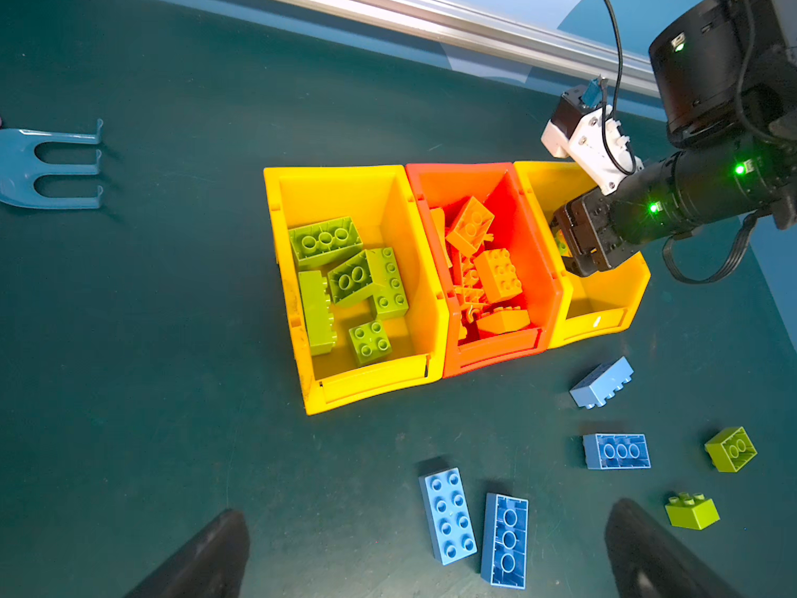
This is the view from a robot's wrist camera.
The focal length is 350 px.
Query: Looking at the yellow bin at (310, 195), how wide is it? Don't use digits.
Result: five inches
Query: Looking at this picture, how long is the yellow bin at (310, 195)? Don't use digits.
Result: seven inches
Query: Which one's further back, the lime green brick at (318, 314) or the lime green lego at (730, 448)?
Result: the lime green lego
Query: I'd like the distance from the camera to the yellow bin at (310, 195). Don't use digits.
Result: twelve inches
Query: How far is the yellow bin at (310, 195) from the lime green brick at (318, 314)? Don't use digits.
Result: four inches
